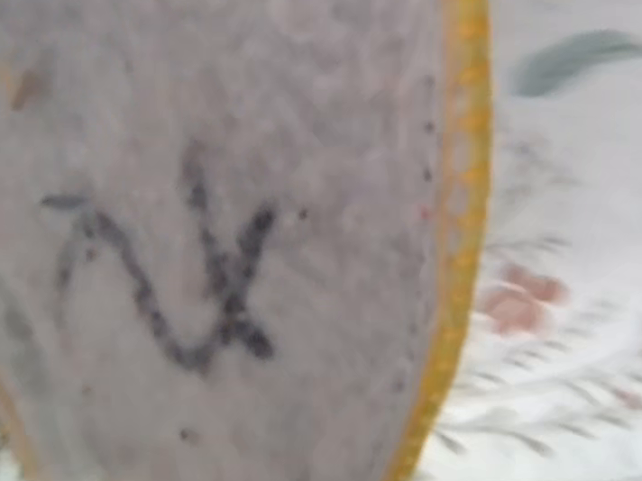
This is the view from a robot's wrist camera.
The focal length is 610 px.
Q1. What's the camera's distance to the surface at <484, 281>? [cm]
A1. 10.3 centimeters

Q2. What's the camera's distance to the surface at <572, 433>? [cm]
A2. 11.4 centimeters

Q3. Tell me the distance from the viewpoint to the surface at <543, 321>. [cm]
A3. 10.6 centimeters

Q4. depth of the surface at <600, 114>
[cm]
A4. 9.5 centimeters

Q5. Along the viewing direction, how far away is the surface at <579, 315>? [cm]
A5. 10.6 centimeters

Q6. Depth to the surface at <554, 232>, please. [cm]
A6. 10.1 centimeters

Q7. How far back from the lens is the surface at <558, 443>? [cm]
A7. 11.5 centimeters

